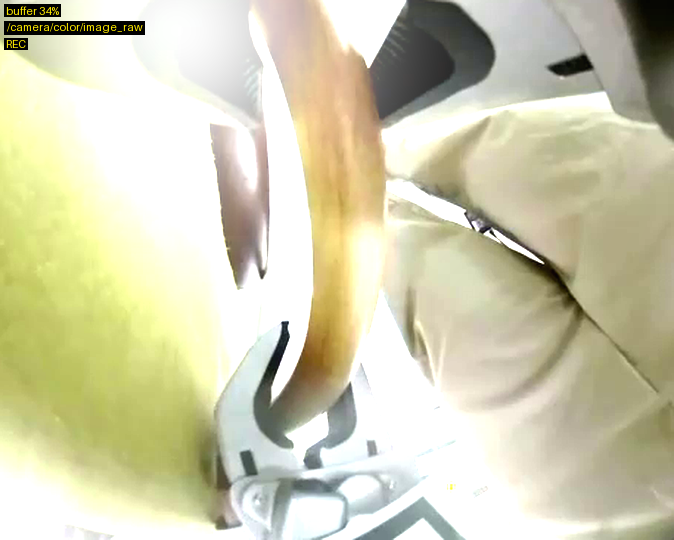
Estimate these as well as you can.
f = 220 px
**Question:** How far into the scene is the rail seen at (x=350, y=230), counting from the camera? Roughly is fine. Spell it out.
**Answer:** Nine centimetres.

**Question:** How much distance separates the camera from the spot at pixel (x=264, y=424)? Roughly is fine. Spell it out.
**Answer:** Eleven centimetres.

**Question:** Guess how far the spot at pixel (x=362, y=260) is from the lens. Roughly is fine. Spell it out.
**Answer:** Nine centimetres.

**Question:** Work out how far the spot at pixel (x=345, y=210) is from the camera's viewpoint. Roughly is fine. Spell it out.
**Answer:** Nine centimetres.

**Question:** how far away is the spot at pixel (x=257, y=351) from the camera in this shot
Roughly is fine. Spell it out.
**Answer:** Fourteen centimetres.

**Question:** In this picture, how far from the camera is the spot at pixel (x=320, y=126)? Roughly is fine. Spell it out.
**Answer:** Seven centimetres.

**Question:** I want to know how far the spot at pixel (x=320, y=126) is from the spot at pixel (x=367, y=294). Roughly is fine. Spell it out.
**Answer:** Seven centimetres.

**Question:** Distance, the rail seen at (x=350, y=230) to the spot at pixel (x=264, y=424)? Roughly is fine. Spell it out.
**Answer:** Eleven centimetres.

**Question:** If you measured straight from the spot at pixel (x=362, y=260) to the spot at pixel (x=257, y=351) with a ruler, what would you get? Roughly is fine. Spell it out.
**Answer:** Ten centimetres.

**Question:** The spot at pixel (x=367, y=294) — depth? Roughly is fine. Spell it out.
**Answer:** Ten centimetres.

